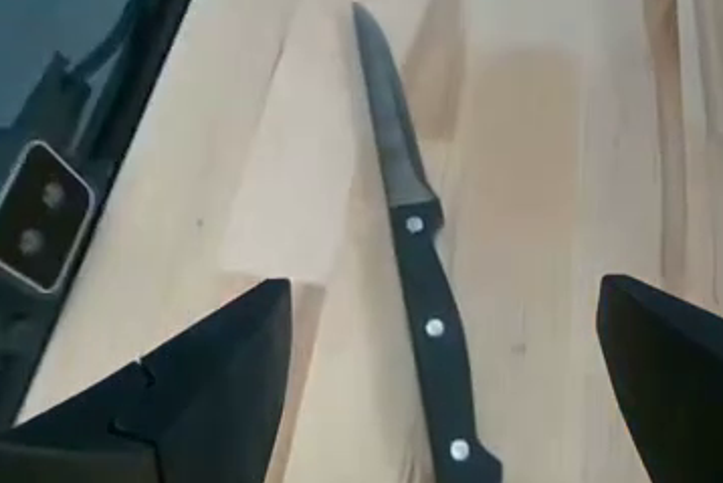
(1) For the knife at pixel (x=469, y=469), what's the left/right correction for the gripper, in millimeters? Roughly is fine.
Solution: 12 right
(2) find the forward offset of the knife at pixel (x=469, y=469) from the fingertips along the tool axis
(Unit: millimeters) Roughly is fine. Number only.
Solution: 62
